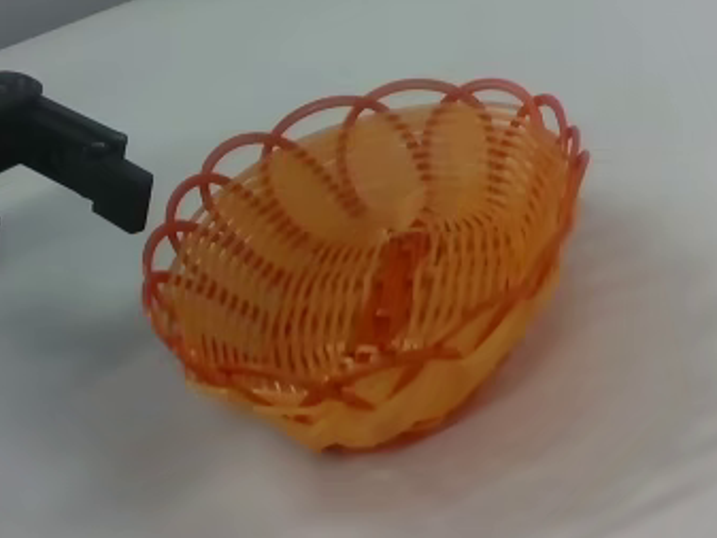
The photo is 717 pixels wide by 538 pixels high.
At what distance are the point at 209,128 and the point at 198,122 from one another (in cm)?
1.4

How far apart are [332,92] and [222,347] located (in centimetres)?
24.6

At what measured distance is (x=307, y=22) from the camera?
703mm

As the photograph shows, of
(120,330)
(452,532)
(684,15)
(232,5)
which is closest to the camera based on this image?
(452,532)

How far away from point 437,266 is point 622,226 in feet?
0.217

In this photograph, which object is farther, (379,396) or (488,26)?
(488,26)

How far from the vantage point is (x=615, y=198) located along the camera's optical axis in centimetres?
45.6

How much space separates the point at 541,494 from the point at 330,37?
0.387 meters

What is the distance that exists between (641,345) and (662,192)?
9.1 cm

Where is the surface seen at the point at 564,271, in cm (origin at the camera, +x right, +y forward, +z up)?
(6.7, 42.4, -0.1)

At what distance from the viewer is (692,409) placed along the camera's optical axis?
352 mm

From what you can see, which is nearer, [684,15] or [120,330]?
[120,330]

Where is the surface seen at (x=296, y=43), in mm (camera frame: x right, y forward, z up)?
(-33, 678, 120)

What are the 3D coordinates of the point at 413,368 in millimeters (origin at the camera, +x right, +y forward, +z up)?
(14, 328, -25)

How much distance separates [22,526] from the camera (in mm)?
372

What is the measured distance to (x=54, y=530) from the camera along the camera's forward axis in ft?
1.202

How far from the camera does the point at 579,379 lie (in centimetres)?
37.3

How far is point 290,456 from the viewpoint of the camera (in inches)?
14.65

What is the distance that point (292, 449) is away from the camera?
37.5 cm

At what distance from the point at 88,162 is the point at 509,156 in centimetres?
14.1

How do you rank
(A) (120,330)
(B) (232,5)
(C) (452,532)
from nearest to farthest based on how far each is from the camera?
(C) (452,532), (A) (120,330), (B) (232,5)

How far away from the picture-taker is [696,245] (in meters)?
0.419

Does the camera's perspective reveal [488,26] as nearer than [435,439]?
No
